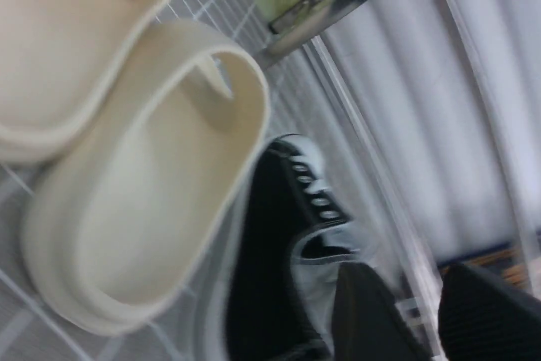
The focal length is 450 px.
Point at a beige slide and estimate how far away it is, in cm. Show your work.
Pixel: (127, 207)
Edges: (84, 137), (218, 224)
Apparent span = √((218 − 84)² + (224 − 137)²) = 160 px
Real span ≈ 9.1 cm
Distance = focal length × real span / apparent span = 450 × 9.1 / 160 = 25.6 cm
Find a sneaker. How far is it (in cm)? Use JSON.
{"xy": [268, 290], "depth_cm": 27.8}
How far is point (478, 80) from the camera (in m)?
0.674
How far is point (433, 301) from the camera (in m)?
0.736
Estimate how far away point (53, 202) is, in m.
0.197
